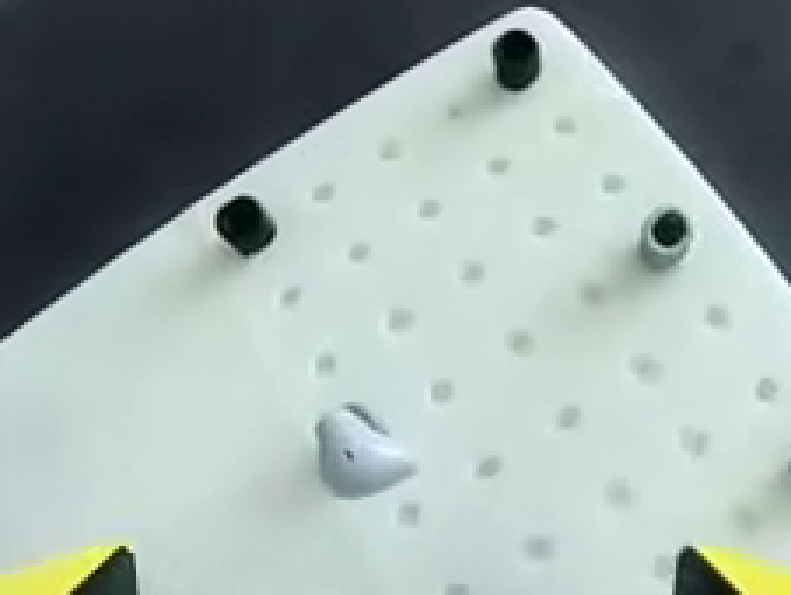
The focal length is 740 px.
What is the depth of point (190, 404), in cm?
17.4
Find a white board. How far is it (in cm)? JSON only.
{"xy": [561, 344], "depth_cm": 16.3}
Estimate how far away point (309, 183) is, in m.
0.190
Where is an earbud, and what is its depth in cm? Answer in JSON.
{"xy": [362, 456], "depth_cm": 12.8}
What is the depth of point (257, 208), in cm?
17.7
